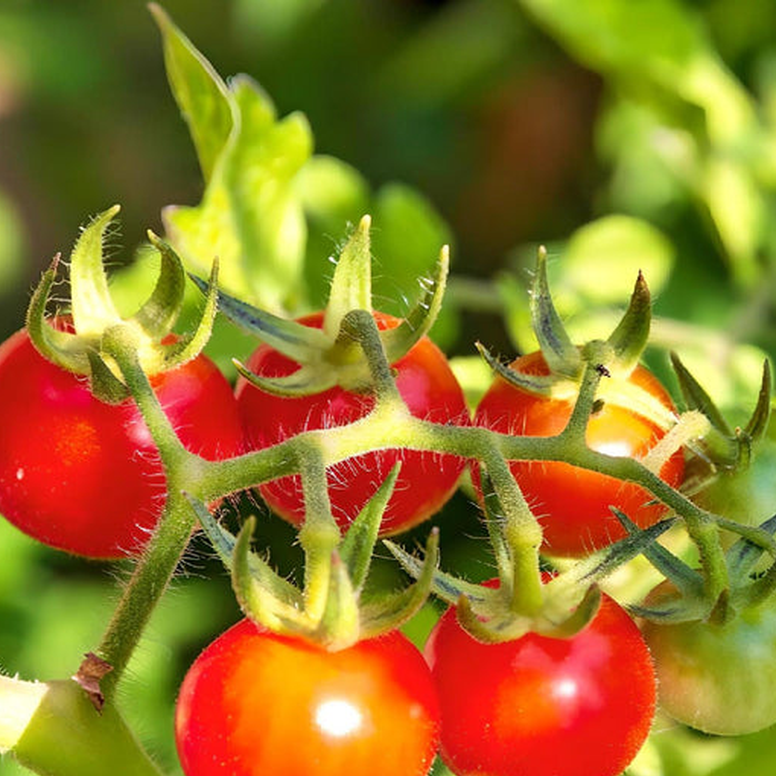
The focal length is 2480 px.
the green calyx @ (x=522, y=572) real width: 22 mm
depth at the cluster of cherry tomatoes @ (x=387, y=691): 217 mm
